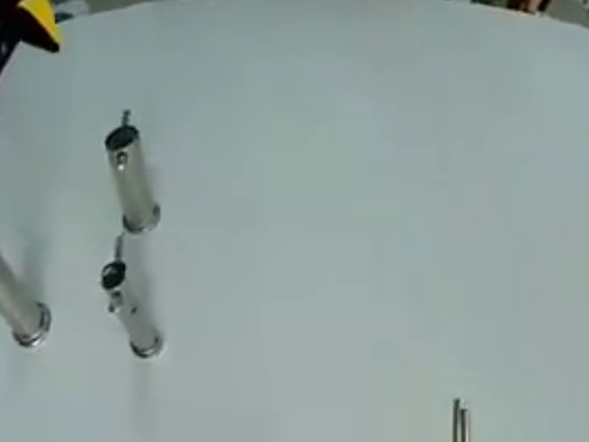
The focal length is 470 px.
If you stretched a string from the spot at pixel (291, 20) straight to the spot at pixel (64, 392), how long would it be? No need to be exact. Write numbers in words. Thirty-nine centimetres
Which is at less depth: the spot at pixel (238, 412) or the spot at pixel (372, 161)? The spot at pixel (238, 412)
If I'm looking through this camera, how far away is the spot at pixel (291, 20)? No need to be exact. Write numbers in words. Forty-six centimetres
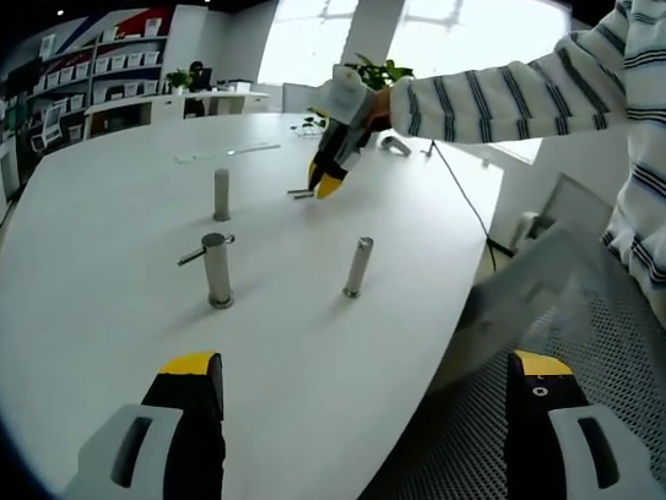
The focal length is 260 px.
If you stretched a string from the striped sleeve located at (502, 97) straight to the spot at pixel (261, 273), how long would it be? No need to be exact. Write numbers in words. Thirty-six centimetres
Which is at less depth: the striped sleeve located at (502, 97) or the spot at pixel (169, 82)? The striped sleeve located at (502, 97)
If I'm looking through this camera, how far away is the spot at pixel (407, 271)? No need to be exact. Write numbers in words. Thirty-one centimetres
